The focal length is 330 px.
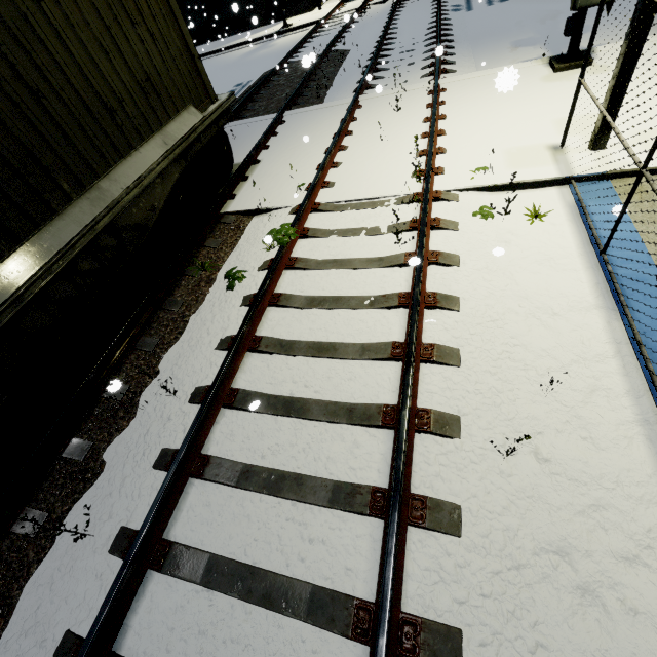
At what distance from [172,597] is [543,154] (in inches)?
291

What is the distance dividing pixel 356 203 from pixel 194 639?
585 centimetres

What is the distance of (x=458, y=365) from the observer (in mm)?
3379

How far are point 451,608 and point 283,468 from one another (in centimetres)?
167

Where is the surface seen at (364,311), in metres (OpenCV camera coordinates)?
(0.46, -0.22, 4.17)

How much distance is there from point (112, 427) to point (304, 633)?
10.4 ft

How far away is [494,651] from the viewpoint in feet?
6.95

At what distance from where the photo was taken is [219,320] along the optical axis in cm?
473

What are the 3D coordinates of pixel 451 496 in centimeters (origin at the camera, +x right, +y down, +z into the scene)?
(100, 137, 267)

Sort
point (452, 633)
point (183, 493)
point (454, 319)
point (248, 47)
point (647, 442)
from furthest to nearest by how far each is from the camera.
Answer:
point (248, 47) → point (454, 319) → point (183, 493) → point (647, 442) → point (452, 633)

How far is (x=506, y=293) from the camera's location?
394 centimetres

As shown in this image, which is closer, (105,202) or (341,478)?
(341,478)

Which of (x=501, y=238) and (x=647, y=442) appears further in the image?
(x=501, y=238)

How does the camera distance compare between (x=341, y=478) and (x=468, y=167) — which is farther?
(x=468, y=167)

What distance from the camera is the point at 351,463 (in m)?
3.02

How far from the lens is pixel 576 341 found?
11.0ft

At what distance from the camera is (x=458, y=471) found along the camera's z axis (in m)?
2.79

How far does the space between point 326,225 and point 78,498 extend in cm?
496

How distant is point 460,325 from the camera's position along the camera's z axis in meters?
3.71

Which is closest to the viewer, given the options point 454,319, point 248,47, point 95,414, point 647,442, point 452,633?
point 452,633

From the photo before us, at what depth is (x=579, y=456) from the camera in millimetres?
2723

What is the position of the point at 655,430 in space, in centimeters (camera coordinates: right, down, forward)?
(269, 84, 270)

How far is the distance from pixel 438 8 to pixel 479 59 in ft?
20.5
